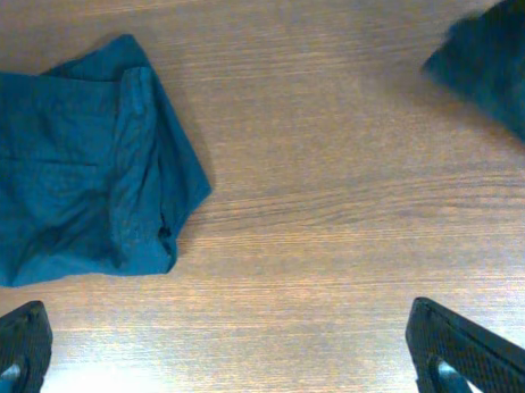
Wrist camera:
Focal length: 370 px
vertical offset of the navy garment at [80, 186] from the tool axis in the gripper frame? down 10.4 cm
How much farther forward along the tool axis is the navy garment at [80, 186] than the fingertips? 29.4 cm
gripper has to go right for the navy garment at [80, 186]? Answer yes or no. no
